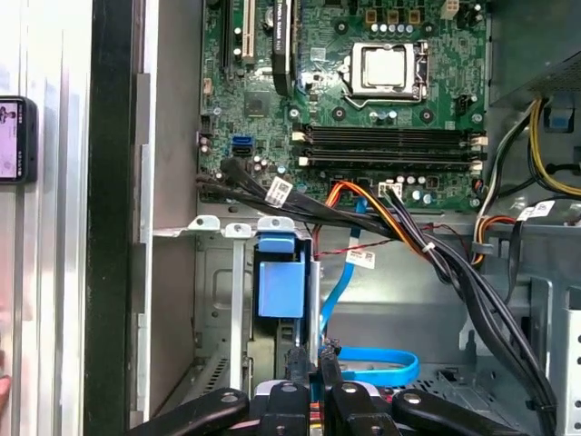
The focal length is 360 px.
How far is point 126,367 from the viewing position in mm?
157

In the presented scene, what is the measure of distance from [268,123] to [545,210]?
0.213 meters

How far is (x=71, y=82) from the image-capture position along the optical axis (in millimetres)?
331

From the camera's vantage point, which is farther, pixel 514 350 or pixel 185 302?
pixel 185 302

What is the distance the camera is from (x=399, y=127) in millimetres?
306

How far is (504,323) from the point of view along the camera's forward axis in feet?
0.722

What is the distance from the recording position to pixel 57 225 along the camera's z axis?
33.3 cm

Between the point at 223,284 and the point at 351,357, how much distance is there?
0.148m

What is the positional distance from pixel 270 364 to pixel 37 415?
0.301m

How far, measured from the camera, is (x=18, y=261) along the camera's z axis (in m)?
0.334

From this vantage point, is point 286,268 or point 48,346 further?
point 48,346

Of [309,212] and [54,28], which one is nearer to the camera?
[309,212]

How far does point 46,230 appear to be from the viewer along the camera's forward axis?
13.13 inches

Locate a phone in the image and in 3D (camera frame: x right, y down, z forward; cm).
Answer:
[14, 136], at (-24.7, -7.7, 31.9)

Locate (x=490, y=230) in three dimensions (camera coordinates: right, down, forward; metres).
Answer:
(0.159, 0.006, 0.282)

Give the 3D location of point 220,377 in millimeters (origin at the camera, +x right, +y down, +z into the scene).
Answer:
(-52, 116, 268)

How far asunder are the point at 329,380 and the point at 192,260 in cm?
21.5

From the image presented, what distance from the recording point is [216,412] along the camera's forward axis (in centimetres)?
9.9
